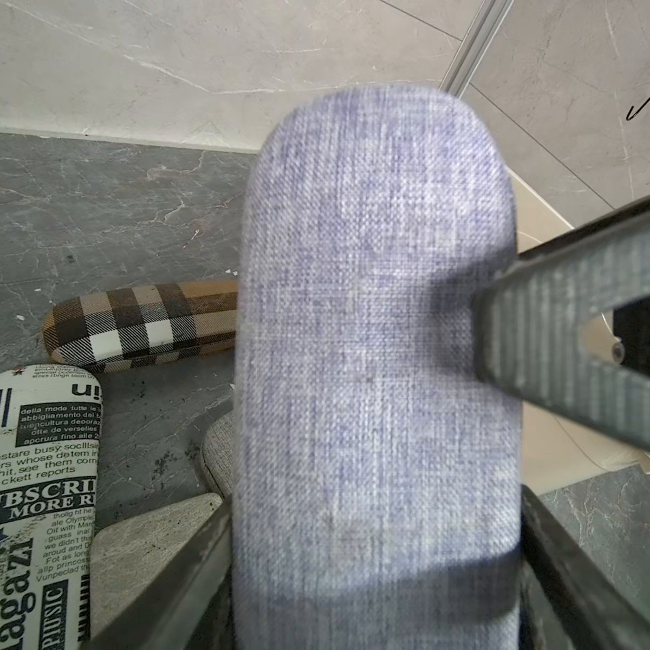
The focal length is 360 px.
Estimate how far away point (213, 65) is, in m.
0.461
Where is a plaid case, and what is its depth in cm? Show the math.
Pixel: (143, 326)
Edges: (136, 287), (148, 364)
Apparent size = sqrt((148 - 136)**2 + (364 - 287)**2) = 78 px
Physical size ~ 6.0 cm
Depth = focal length * physical size / apparent size = 360 * 6.0 / 78 = 27.7 cm
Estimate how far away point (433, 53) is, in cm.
64.6
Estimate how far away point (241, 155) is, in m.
0.528
